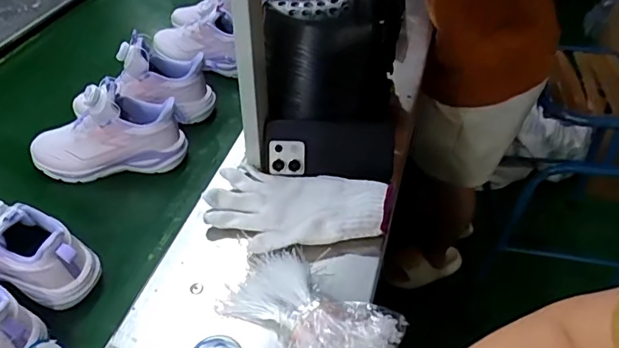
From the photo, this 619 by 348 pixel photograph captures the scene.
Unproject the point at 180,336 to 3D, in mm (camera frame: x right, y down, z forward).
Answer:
(-130, 162, 493)

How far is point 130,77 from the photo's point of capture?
2.398 feet

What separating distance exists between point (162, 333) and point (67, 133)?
13.37 inches

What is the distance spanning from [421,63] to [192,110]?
476mm

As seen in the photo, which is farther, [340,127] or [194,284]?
[340,127]

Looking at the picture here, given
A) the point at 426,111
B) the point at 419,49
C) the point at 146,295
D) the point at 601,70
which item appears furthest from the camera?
the point at 601,70

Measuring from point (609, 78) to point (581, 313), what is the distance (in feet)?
3.70

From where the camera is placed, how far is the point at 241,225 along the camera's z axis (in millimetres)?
583

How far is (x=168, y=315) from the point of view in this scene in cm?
50.9

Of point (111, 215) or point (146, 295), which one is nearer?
point (146, 295)

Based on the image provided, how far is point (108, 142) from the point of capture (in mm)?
653

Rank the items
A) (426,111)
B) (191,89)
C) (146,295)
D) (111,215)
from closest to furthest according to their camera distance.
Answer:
(146,295), (111,215), (191,89), (426,111)

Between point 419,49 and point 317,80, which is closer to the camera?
point 317,80

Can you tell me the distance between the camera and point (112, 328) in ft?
1.69

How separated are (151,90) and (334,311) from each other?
0.45 meters

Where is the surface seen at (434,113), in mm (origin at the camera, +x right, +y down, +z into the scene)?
(263, -130, 1087)

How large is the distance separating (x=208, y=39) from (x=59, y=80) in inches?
10.98

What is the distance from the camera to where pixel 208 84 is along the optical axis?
2.735 feet

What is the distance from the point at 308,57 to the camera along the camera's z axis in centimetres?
62.3

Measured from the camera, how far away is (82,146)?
2.182 feet

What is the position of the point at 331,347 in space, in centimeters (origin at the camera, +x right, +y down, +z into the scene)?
(1.9, 15.5, 45.7)

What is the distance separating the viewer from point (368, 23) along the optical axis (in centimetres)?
59.7

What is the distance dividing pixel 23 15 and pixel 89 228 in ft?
2.21
